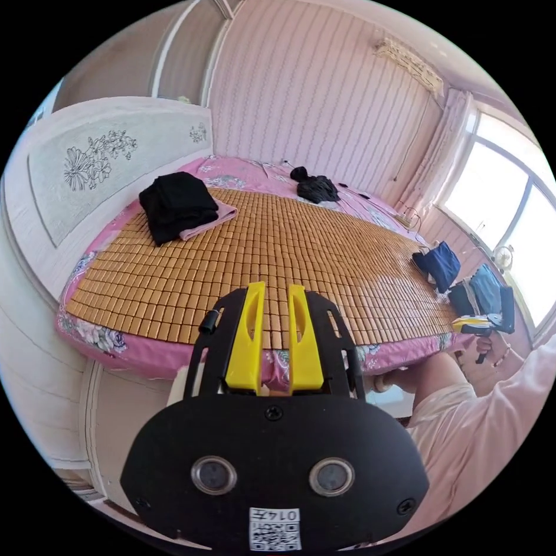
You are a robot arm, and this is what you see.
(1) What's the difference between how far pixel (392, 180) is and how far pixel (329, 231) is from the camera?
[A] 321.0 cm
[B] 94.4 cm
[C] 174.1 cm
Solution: B
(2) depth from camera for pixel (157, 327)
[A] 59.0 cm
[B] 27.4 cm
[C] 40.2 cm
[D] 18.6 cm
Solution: B
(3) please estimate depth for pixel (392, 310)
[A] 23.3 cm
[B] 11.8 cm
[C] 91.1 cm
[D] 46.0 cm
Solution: D
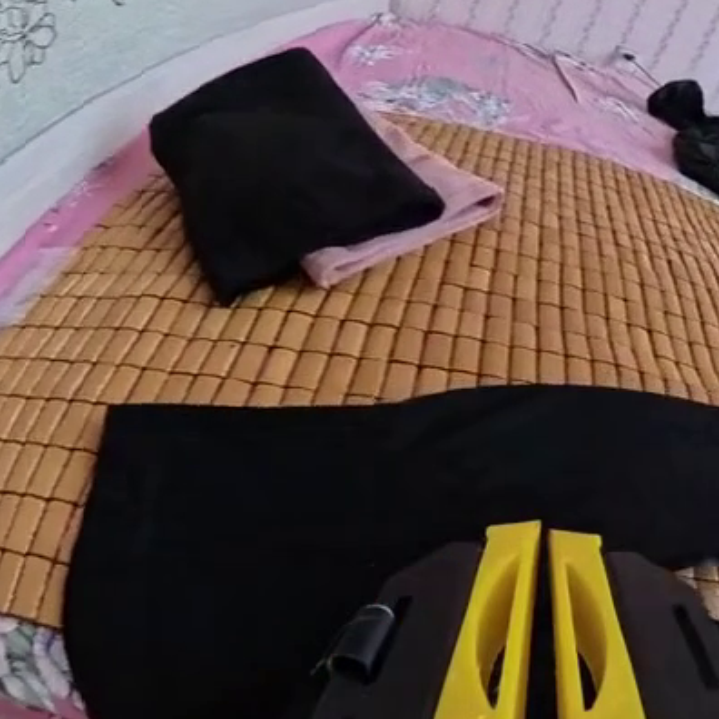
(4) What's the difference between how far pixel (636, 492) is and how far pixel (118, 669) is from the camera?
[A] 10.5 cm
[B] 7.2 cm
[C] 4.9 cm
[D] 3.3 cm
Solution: C
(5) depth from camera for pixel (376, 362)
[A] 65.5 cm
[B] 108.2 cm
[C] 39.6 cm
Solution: C
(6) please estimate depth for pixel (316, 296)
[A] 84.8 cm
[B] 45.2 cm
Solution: B
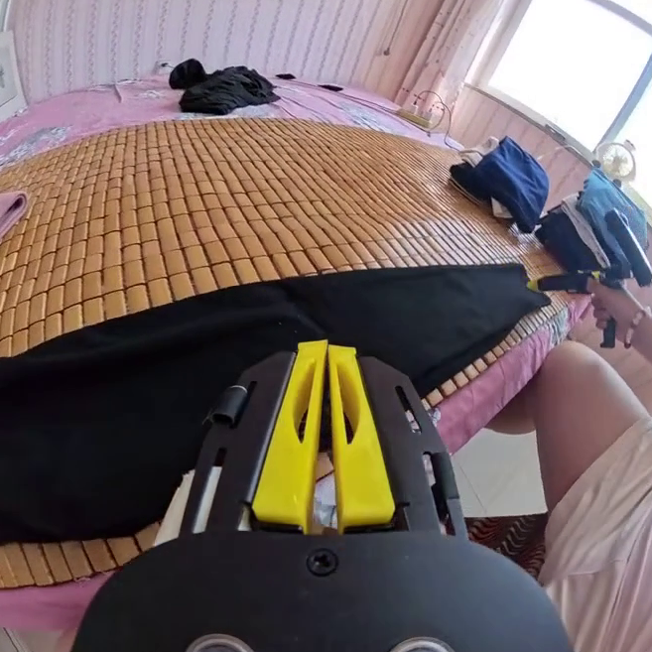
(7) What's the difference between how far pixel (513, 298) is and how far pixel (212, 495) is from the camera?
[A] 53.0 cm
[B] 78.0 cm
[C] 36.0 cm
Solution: C
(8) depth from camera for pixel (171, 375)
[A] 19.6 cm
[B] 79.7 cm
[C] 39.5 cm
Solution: A
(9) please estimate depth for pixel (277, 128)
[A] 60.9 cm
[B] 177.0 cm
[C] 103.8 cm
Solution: A
